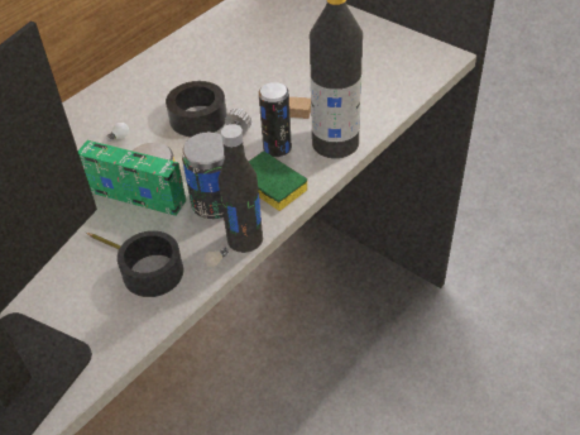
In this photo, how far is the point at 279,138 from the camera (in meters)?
1.340

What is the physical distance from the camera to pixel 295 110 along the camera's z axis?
56.67 inches

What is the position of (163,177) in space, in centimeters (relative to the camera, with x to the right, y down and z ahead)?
(-20.6, -6.5, 122.2)

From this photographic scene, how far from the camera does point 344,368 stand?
6.433 feet

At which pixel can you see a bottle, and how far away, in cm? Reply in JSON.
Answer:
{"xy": [335, 77], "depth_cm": 123.9}

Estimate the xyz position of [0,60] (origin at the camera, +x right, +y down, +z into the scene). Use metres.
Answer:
(-0.332, -0.181, 0.863)

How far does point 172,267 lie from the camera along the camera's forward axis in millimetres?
1147

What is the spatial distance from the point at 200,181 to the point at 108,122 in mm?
360

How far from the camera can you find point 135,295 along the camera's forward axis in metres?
1.170

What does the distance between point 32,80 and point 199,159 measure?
32.7cm

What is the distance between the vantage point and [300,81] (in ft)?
5.029

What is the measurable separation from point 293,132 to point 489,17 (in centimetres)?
46.4

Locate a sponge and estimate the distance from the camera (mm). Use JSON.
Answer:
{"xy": [277, 181], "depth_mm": 1294}

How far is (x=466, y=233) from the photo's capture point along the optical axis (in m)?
2.269

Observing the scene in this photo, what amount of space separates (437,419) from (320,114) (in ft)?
3.027

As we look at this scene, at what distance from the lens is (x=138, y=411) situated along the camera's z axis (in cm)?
189.8
